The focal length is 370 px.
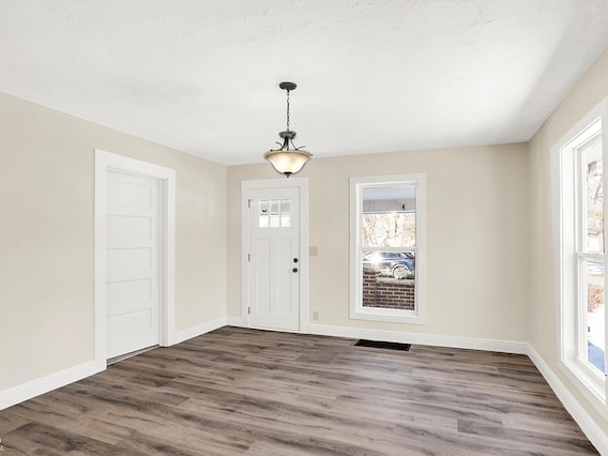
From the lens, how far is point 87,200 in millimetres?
3653

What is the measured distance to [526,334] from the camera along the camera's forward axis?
4.29m

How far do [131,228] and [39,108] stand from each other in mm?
1519

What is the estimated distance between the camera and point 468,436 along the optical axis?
2.52 metres

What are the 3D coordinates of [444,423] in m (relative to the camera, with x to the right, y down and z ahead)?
(1.03, 1.43, 2.70)

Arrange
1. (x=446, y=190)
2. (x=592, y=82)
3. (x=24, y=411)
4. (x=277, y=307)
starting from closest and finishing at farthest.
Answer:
(x=592, y=82) < (x=24, y=411) < (x=446, y=190) < (x=277, y=307)

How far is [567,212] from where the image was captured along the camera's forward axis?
3.04m

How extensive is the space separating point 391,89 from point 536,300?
2781 millimetres

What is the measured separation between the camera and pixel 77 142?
11.7 feet

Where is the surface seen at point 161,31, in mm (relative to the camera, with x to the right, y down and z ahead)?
(-786, -1082, 2084)

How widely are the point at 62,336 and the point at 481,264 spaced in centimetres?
447

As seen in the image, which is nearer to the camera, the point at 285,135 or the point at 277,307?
the point at 285,135

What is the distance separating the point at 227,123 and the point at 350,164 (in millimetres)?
1934

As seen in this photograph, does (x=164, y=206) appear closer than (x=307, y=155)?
No

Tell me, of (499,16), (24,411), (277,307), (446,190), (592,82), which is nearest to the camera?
(499,16)

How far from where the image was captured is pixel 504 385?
3362mm

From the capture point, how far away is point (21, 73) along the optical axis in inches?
104

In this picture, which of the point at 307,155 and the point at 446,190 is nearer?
the point at 307,155

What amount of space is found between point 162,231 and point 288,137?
2.45 metres

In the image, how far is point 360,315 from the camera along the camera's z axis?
16.4ft

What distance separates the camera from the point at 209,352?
4413mm

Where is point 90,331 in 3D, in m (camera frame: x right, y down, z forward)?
(-2.06, 1.00, 3.68)

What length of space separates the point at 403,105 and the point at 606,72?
1388 mm
